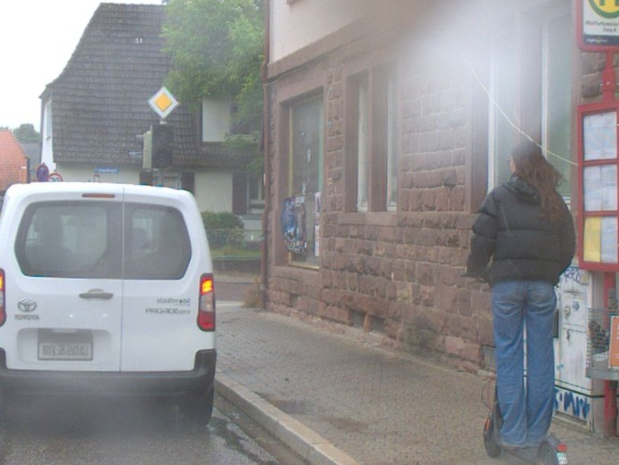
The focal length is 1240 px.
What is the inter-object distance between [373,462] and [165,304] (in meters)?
2.06

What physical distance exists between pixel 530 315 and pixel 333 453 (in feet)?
5.50

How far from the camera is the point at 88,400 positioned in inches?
343

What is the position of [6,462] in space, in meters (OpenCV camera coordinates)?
(-2.09, 1.51, 8.54)

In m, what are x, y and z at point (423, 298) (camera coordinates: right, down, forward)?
(1.18, 0.65, 12.93)

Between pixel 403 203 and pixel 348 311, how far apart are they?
2.32 meters

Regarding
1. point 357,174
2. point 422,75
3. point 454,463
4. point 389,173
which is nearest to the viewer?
point 454,463

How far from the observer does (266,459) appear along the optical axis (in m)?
8.55

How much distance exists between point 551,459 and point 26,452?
373 centimetres

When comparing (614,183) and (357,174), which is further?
(357,174)

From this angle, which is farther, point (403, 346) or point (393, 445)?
point (403, 346)

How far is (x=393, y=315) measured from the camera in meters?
13.9

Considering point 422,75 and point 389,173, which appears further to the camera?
point 389,173

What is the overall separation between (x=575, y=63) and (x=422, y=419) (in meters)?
2.92

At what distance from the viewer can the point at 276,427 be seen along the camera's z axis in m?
9.46

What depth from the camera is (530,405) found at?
7.12 metres

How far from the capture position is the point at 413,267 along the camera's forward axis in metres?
13.2

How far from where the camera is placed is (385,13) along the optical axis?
14.0 meters

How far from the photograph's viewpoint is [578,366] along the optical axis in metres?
7.15

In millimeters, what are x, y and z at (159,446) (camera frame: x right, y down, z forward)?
(-1071, 1458, 8866)

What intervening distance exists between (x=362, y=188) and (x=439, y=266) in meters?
3.47

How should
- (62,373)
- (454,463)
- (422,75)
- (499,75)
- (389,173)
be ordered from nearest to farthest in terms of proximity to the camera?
(454,463) < (62,373) < (499,75) < (422,75) < (389,173)

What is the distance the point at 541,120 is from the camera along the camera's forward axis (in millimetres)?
10603
